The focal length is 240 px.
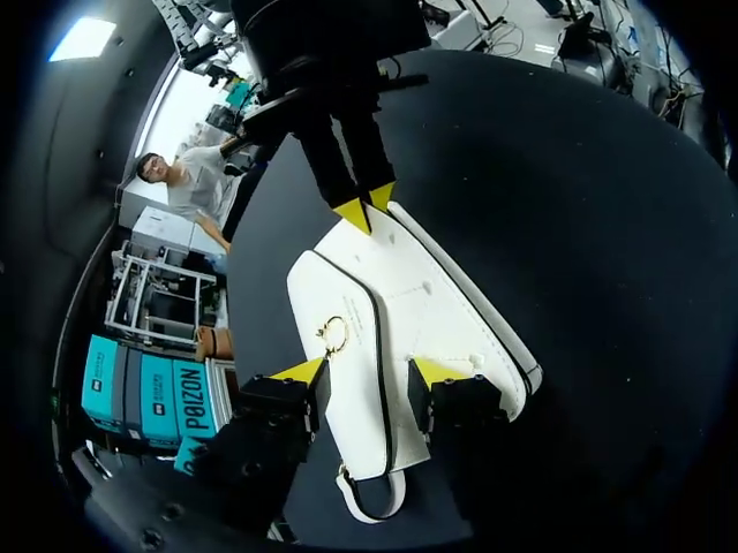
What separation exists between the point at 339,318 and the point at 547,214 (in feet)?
0.525

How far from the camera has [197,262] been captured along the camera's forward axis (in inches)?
131.10

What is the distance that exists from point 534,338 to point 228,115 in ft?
16.304

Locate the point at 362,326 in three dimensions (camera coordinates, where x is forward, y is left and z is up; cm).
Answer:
(15.5, 0.4, -3.4)

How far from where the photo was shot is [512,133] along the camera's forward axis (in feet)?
0.477

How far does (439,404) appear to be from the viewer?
0.071 meters

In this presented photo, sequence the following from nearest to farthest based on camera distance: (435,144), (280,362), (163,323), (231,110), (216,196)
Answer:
(435,144)
(280,362)
(216,196)
(163,323)
(231,110)

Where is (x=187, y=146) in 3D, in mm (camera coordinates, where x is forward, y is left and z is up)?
(3288, 3530, 2482)

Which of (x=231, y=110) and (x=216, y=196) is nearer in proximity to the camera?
(x=216, y=196)

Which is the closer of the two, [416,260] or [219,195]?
[416,260]

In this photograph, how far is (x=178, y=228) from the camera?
3432 mm

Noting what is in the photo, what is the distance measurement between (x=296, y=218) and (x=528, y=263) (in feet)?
1.071

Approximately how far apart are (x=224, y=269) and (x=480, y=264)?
12.570 ft

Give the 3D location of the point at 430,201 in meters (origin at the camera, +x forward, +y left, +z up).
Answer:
(0.192, -0.051, 0.061)

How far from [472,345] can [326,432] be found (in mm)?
205

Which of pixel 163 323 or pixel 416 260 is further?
pixel 163 323

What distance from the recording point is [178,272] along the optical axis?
9.765 ft

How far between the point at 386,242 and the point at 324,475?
0.263 m

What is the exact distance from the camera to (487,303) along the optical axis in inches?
5.61

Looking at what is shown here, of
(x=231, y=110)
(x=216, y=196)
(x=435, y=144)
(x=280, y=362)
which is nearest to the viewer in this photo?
(x=435, y=144)

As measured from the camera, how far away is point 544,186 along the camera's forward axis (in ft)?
0.410

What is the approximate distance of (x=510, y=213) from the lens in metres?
0.142

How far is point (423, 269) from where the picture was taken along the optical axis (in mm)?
140
